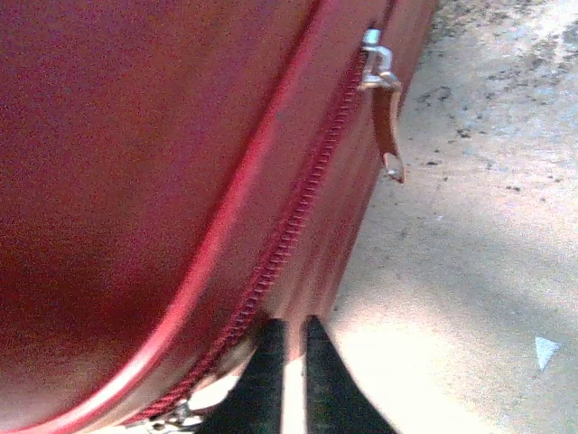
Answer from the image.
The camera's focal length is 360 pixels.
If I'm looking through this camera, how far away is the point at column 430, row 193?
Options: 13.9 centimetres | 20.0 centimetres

20.0 centimetres

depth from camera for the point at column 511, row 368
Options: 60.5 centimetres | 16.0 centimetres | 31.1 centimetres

16.0 centimetres

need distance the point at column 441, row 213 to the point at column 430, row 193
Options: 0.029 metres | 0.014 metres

0.014 metres

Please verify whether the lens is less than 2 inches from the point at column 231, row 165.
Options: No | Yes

No

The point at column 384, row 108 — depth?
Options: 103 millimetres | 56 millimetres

103 millimetres

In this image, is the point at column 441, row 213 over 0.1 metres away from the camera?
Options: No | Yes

Yes

